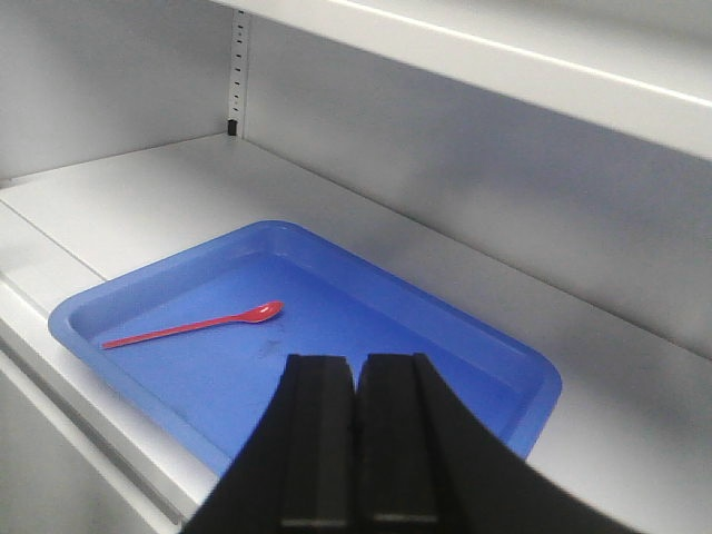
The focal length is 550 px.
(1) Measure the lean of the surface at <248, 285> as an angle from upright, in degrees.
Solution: Around 89°
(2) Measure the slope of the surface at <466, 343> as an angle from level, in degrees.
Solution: Around 71°
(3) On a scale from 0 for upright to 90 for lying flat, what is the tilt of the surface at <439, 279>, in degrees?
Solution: Around 90°
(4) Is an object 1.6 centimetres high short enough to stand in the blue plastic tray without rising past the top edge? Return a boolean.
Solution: True
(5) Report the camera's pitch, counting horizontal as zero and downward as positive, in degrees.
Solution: Around 32°
